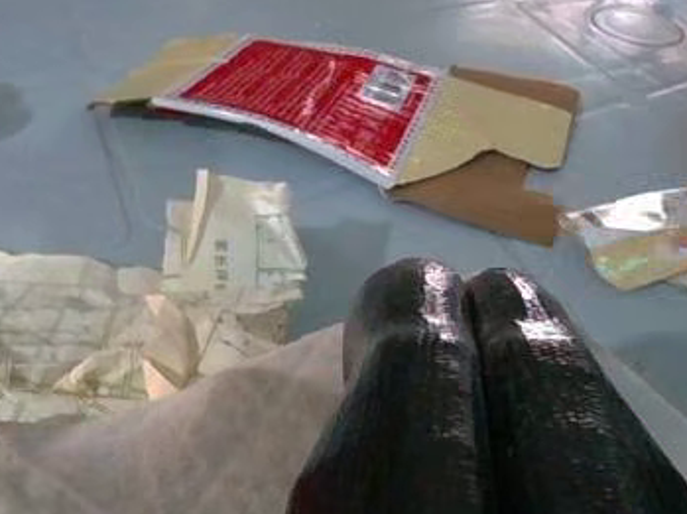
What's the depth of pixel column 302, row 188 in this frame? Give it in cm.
27.4 centimeters

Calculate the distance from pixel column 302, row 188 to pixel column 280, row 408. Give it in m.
0.164 meters

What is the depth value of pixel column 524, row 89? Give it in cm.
33.9 centimeters

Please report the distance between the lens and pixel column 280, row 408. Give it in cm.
11.7 centimeters

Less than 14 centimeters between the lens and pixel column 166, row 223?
no

